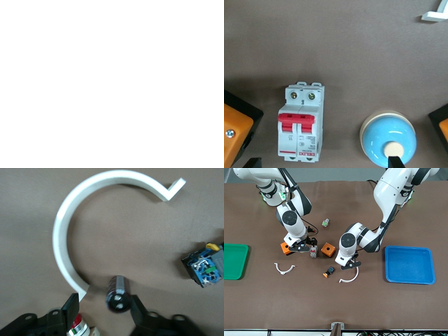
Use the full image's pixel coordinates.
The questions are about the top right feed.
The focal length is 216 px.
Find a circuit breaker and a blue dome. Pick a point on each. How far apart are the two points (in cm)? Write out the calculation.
Circuit breaker: pixel (301, 129), depth ≈ 19.2 cm
Blue dome: pixel (388, 137), depth ≈ 22.1 cm
Difference across the image ≈ 8.7 cm
Depth difference = 22.1 - 19.2 = 2.9 cm
Straight-line distance = √(difference across the image² + depth difference²) = √(8.7² + 2.9²) = 9.2 cm
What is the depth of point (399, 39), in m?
0.244
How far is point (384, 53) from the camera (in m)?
0.247
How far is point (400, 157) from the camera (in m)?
0.218
